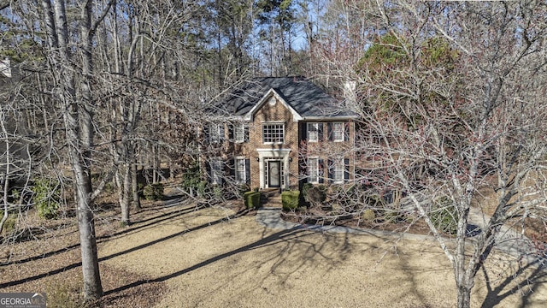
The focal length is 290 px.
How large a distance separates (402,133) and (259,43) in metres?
30.5

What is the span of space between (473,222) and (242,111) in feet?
48.3

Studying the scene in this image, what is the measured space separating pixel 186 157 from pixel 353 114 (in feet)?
36.3

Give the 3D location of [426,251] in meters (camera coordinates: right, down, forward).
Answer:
(5.95, 3.76, 11.38)

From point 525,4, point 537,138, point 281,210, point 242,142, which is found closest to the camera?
point 525,4

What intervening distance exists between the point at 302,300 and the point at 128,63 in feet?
37.8

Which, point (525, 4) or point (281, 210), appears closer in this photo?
point (525, 4)

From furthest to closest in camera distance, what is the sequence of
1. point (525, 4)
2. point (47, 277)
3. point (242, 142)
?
point (242, 142)
point (47, 277)
point (525, 4)

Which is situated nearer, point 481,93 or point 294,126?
point 481,93

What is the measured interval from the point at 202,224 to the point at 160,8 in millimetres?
10349

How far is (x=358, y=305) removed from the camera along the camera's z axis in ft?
26.4

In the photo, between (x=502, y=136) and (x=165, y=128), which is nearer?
(x=502, y=136)

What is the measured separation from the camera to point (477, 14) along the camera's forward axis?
21.2 feet

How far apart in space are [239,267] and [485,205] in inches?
534

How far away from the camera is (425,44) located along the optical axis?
312 inches

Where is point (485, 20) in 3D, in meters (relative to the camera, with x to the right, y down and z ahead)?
(4.98, -3.11, 6.88)

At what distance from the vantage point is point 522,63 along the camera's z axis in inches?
273

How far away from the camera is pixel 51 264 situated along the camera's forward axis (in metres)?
10.6

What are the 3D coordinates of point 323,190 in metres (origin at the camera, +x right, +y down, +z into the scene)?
(3.08, 2.23, 18.05)

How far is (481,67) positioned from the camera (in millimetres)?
5918

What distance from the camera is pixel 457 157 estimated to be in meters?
6.30

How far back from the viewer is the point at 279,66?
128 ft

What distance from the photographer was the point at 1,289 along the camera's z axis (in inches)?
351
